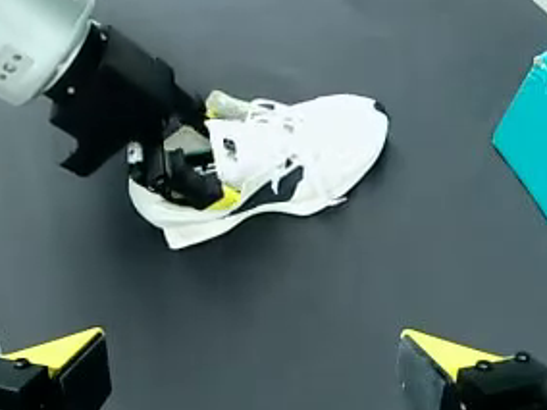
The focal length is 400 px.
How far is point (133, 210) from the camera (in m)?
0.483
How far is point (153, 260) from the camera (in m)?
0.453
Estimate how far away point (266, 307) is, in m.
0.411
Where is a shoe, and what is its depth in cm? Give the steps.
Location: (284, 158)
Edge pixels: (245, 103), (273, 211)
Apparent span = sqrt((273 - 245)^2 + (211 - 103)^2) = 112 px
Actual span ≈ 11.6 cm
Distance from the camera = focal length * actual span / apparent span = 400 * 11.6 / 112 = 41.4 cm
